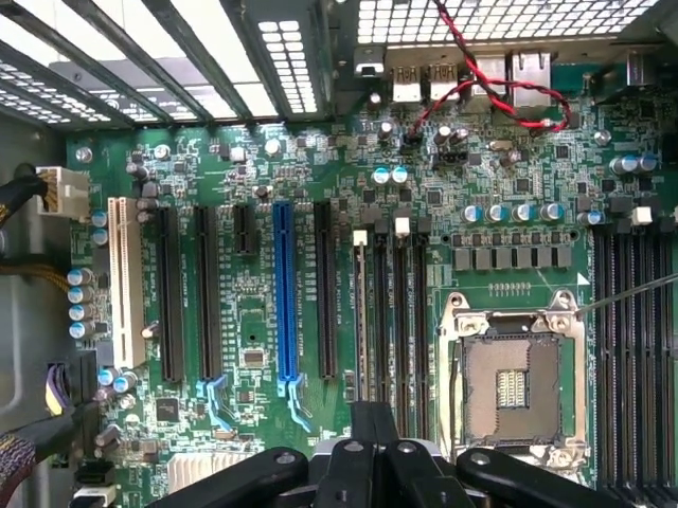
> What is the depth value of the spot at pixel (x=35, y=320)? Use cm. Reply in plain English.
The camera sees the spot at pixel (x=35, y=320) at a depth of 20.3 cm.
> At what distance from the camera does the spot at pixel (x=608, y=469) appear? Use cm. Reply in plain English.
Along the camera's viewing axis, the spot at pixel (x=608, y=469) is 21.6 cm out.
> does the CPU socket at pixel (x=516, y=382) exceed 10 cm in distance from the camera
yes
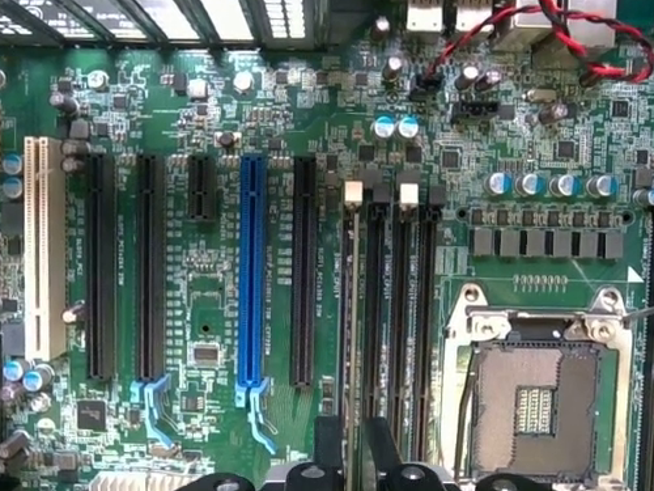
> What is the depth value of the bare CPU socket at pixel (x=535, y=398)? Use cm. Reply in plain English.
The camera sees the bare CPU socket at pixel (x=535, y=398) at a depth of 21.2 cm.
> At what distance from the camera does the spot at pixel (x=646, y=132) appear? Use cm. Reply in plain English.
Along the camera's viewing axis, the spot at pixel (x=646, y=132) is 20.7 cm out.
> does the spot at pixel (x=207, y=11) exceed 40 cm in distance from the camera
no
